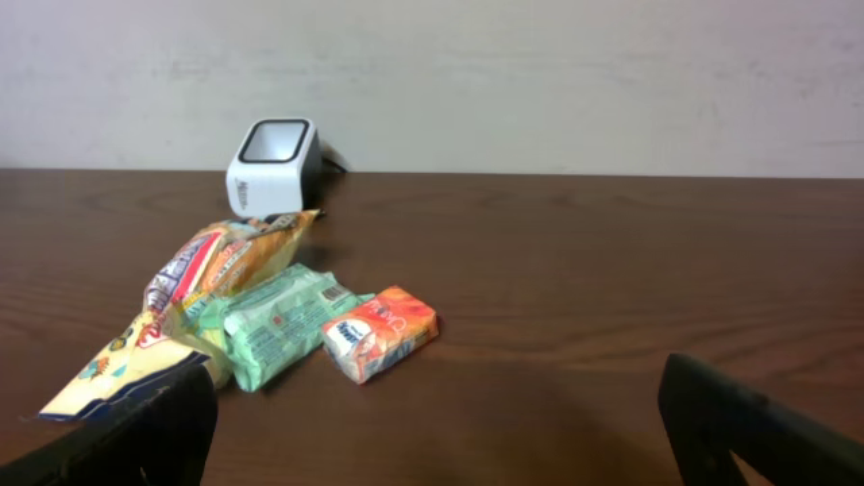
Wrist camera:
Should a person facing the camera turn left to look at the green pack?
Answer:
No.
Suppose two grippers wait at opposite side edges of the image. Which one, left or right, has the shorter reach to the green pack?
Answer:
Left.
